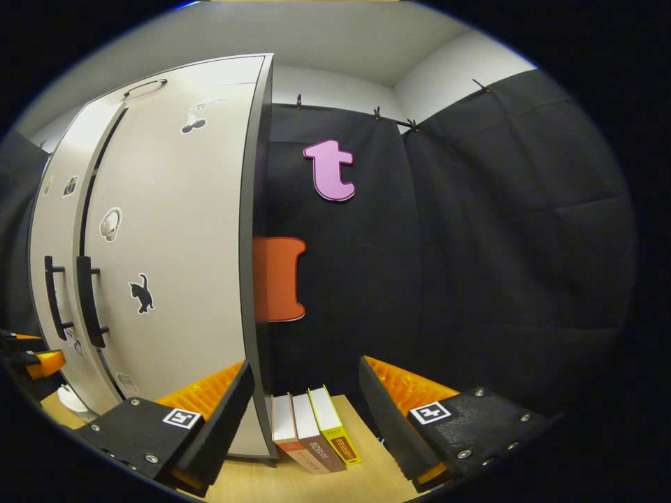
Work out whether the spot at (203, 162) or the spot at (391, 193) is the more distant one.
The spot at (391, 193)
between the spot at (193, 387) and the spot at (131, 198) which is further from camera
The spot at (131, 198)
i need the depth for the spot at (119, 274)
18.6cm
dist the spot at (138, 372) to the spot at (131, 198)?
28.9cm
